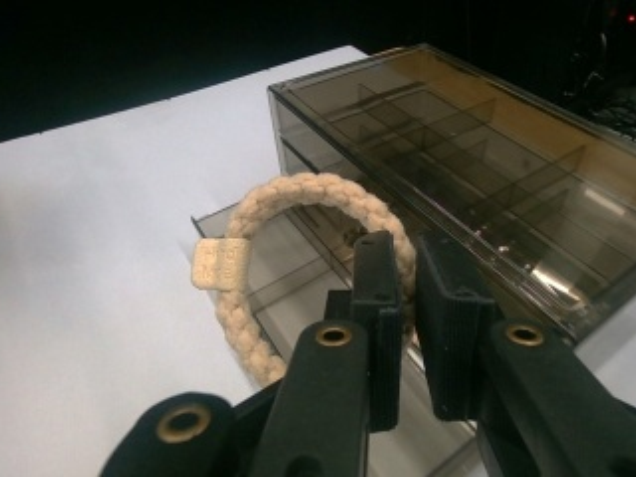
Q: How far from the camera would you say the spot at pixel [152, 253] is (cm)? Answer in a sentence.
A: The spot at pixel [152, 253] appears at a camera distance of 33.5 cm.
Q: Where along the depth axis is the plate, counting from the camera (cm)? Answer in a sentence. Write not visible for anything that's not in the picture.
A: not visible
Q: How distant is the spot at pixel [352, 344] from the spot at pixel [342, 317] (cm)? Answer in a sentence.
A: Measured point to point, the spot at pixel [342, 317] and the spot at pixel [352, 344] are 2.1 cm apart.
